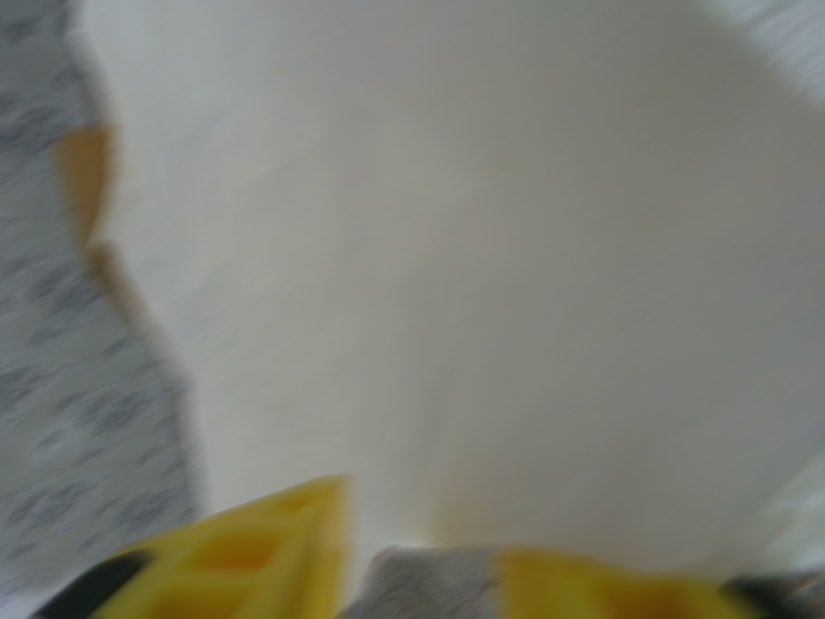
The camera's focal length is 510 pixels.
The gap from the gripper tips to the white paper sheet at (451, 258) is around 4.7 cm.
